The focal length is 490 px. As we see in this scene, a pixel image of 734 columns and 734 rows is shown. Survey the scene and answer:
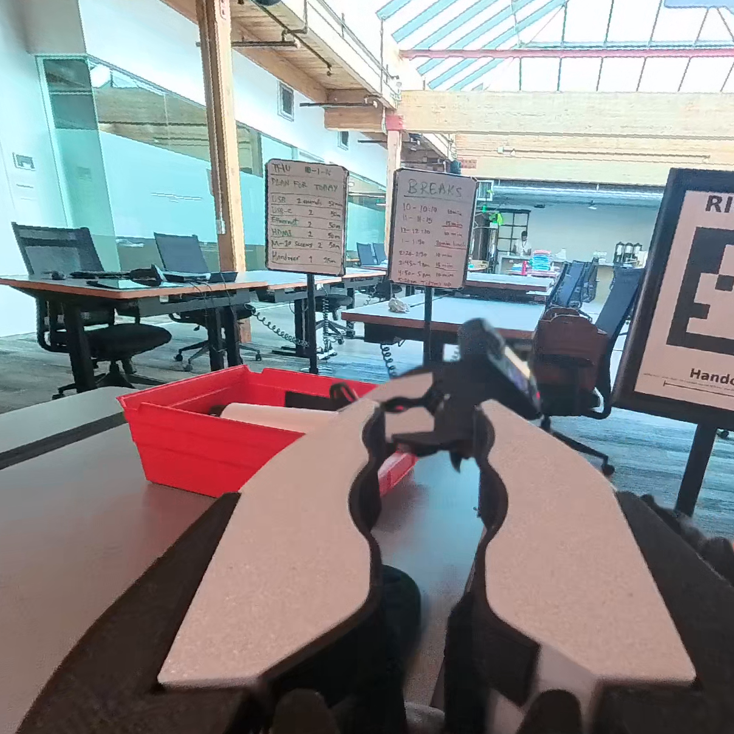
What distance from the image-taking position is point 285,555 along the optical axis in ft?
0.26

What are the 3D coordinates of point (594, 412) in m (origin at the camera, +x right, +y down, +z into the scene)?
(1.047, 0.230, 2.096)

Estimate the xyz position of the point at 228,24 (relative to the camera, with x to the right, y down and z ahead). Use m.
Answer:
(-1.069, -2.732, 4.807)

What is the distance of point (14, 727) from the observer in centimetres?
27.9

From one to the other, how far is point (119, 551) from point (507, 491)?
466mm

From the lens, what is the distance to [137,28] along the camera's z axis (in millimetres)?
5721

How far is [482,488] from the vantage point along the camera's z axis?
0.10 meters

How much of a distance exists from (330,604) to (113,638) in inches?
1.16

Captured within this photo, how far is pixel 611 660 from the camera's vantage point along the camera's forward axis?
55 mm

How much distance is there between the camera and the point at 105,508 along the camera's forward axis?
535mm

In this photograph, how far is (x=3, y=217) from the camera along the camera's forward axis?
17.170 ft

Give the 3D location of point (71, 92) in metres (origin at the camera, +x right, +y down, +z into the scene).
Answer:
(-2.661, -2.422, 5.496)

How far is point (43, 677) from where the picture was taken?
0.32 m

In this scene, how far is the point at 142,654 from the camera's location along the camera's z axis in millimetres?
64
